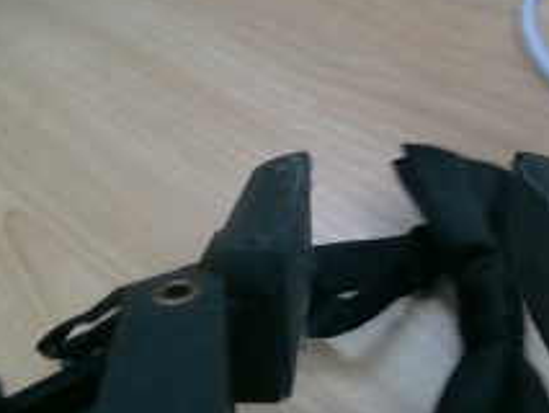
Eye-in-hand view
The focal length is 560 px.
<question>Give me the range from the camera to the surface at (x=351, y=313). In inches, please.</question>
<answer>Roughly 5.5 inches.</answer>
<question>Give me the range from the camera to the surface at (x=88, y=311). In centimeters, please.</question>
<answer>16.5 centimeters.</answer>
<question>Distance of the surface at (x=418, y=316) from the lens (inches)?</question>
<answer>Looks like 5.8 inches.</answer>
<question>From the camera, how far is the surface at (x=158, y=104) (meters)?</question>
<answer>Estimated at 0.228 meters.</answer>
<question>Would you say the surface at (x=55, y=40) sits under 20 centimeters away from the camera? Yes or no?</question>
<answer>No</answer>
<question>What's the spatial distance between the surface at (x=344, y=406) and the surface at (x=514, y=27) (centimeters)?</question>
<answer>Straight line: 15.3 centimeters.</answer>
